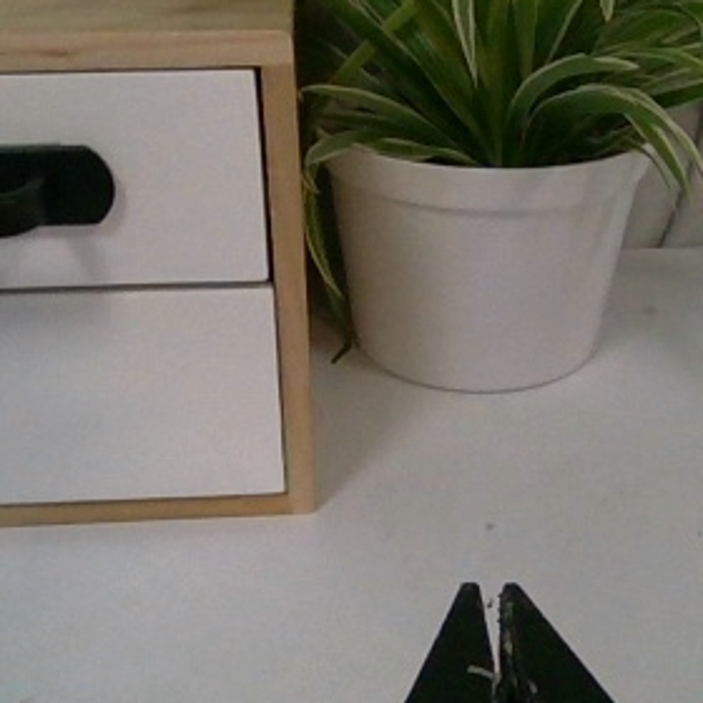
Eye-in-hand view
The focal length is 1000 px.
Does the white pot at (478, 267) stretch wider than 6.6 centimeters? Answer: yes
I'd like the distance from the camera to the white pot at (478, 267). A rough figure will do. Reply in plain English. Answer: The depth of the white pot at (478, 267) is 49 centimeters.
